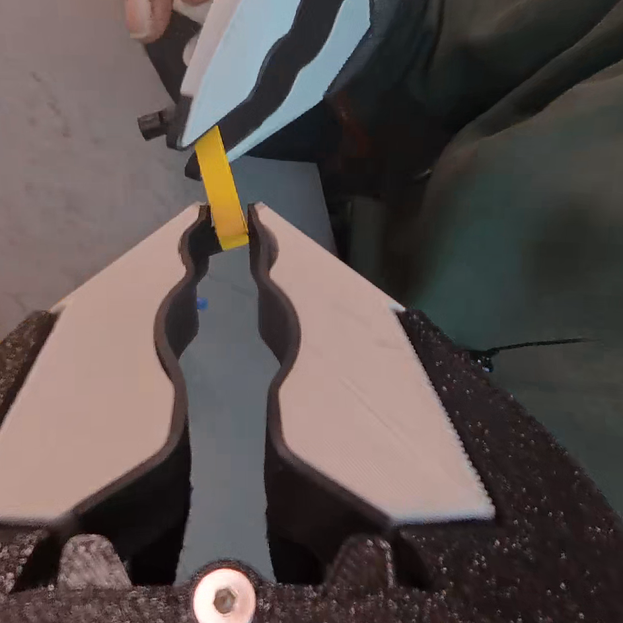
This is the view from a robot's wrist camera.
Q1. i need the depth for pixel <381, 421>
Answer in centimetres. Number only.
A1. 8.0

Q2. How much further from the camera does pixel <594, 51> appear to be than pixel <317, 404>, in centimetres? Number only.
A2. 24.5

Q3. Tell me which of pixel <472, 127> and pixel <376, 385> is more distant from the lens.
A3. pixel <472, 127>

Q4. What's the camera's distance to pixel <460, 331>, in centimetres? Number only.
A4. 28.1

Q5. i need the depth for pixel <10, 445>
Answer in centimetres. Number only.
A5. 6.9

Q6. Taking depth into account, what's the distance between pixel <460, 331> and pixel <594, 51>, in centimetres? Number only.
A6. 19.2

